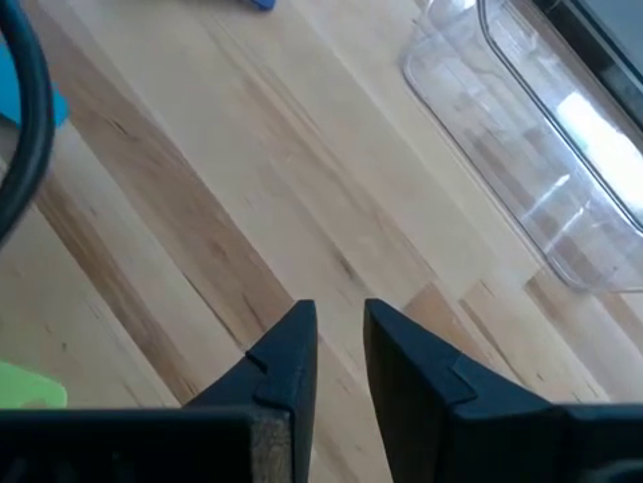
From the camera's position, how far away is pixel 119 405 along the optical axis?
0.767 ft

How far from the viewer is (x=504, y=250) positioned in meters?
0.316

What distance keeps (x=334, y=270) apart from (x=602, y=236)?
8.42 inches

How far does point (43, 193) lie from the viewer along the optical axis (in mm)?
249

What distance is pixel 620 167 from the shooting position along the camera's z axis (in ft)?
1.179

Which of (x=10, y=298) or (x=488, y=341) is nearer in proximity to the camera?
(x=10, y=298)

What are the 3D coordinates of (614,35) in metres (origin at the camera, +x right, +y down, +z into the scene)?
(0.239, -0.168, 0.366)

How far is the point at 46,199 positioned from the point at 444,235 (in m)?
0.256

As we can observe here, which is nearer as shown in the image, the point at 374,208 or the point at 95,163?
the point at 95,163

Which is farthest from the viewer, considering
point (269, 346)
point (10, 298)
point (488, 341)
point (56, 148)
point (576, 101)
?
point (576, 101)

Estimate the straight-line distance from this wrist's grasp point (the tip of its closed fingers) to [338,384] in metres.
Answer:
0.171

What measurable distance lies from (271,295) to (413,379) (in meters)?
0.202

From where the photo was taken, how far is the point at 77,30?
0.909 ft

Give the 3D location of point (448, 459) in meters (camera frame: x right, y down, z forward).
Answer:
(0.018, 0.030, 0.061)

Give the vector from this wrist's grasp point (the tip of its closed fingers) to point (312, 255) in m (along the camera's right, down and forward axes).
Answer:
(-0.011, -0.010, 0.171)

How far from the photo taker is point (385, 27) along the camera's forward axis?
0.336 meters

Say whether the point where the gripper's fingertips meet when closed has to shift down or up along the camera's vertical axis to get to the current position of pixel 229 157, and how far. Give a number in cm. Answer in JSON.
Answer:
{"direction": "up", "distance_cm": 7.4}

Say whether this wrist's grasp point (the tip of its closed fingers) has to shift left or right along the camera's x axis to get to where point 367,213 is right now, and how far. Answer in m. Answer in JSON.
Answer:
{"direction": "right", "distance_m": 0.026}

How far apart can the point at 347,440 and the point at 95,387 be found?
0.485ft

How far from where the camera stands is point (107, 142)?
0.265 metres

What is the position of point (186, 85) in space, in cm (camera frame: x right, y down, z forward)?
(-9.0, -10.4, 28.6)

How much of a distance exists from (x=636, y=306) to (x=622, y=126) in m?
0.148

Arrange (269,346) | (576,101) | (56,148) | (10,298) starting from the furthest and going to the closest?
1. (576,101)
2. (56,148)
3. (10,298)
4. (269,346)

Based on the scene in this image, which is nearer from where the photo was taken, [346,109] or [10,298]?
[10,298]

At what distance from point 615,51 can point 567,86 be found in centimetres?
4.7

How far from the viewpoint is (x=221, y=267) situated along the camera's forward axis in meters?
0.265

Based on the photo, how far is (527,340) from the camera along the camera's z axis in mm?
304
